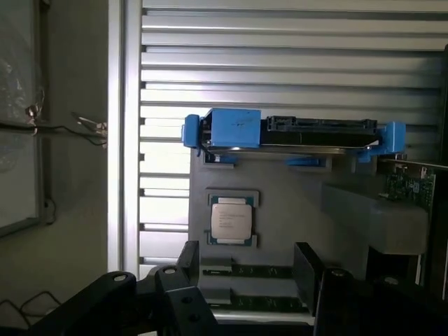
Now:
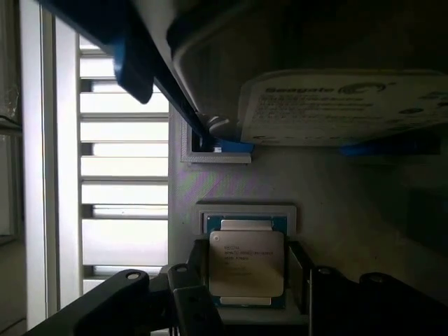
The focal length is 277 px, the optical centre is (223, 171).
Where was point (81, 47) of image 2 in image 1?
[141, 100]
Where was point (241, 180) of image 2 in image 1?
[229, 177]
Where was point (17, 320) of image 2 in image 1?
[39, 293]
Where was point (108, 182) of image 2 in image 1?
[155, 176]
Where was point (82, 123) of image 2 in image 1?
[141, 143]
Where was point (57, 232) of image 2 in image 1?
[124, 204]
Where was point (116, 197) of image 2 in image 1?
[159, 184]
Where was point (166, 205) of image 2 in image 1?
[188, 190]
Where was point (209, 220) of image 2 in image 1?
[212, 198]
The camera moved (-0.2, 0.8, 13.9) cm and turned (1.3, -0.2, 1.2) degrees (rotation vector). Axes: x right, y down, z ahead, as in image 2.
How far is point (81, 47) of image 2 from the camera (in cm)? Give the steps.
In image 1: (141, 100)
Lens distortion: small
Without the rotation = (141, 100) rotated by (-1.3, 0.2, -1.2) degrees = (141, 108)
Shift in y = 108 - 47 = 61 px
Pixels from centre = 108 - 171 = -63 px
Depth = (focal length * move down - pixels from centre * move ahead) / shift = (277 * 0.8 - (-63) * 13.9) / 61 = (221.6 - (-875.7)) / 61 = 1097.3 / 61 = 18.0 cm
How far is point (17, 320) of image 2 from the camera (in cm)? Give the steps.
In image 1: (39, 293)
Lens distortion: small
Without the rotation = (39, 293) rotated by (-1.3, 0.2, -1.2) degrees = (41, 304)
Shift in x = 41 - 17 = 24 px
Pixels from centre = 41 - 223 = -182 px
Depth = (focal length * move right - pixels from centre * move ahead) / shift = (277 * (-0.2) - (-182) * 13.9) / 24 = (-55.4 - (-2529.8)) / 24 = 2474.4 / 24 = 103.1 cm
